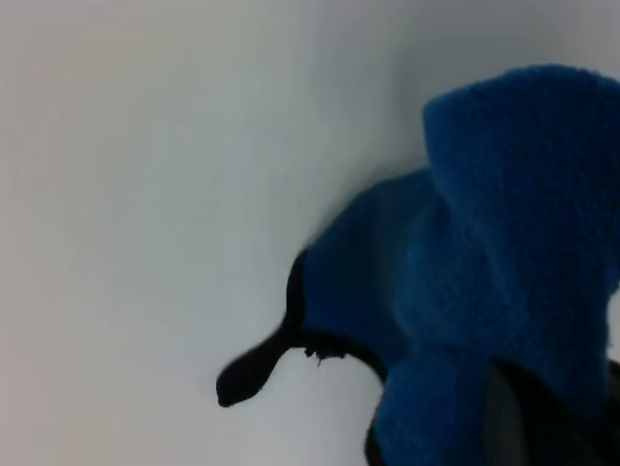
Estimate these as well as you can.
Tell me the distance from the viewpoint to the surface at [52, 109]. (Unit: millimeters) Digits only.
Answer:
226
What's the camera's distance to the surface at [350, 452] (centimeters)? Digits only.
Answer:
25.3
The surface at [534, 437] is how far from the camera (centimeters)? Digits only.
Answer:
9.4
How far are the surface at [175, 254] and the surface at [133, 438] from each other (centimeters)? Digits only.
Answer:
8.3
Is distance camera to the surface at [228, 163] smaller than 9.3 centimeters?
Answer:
no
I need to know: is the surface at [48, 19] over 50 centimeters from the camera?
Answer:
no
